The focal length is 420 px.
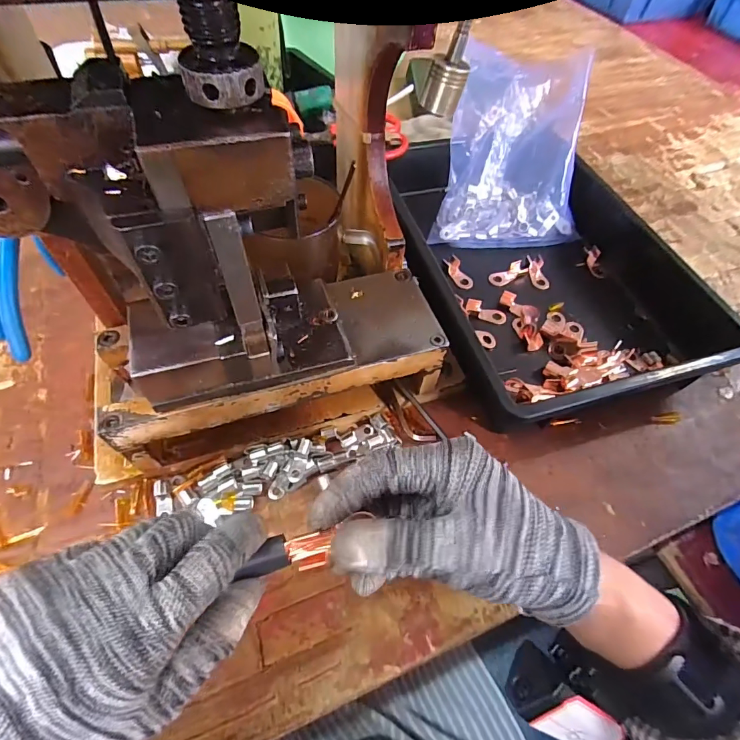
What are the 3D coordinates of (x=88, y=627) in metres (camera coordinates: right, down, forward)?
(-0.097, 0.089, 0.146)

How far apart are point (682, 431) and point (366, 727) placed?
15.74 inches

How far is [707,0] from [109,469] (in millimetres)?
1582

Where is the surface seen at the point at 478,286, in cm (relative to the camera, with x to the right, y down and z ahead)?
(11.8, -9.0, 46.2)

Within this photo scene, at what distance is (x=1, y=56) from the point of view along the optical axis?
22.7cm

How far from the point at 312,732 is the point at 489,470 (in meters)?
0.382

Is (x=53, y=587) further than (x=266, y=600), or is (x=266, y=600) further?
(x=266, y=600)

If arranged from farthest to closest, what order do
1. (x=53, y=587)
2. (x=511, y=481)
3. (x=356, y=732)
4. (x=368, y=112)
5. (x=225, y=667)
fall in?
(x=356, y=732) → (x=368, y=112) → (x=225, y=667) → (x=511, y=481) → (x=53, y=587)

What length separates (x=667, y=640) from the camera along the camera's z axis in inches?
7.38

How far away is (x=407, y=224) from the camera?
41.8 centimetres

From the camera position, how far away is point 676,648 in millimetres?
187

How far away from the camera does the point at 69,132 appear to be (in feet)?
0.543

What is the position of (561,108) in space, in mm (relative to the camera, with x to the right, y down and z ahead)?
(205, -280, 456)

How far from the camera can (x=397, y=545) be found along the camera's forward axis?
183 mm

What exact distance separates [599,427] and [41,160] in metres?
0.413

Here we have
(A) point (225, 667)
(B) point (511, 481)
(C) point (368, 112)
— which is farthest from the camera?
(C) point (368, 112)

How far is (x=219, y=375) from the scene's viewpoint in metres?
0.265

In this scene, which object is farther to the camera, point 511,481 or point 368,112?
point 368,112

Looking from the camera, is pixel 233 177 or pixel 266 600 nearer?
pixel 233 177

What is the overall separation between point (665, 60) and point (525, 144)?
0.662 m

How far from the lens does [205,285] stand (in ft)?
0.639

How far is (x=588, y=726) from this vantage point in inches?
8.28

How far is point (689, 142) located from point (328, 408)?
734 mm
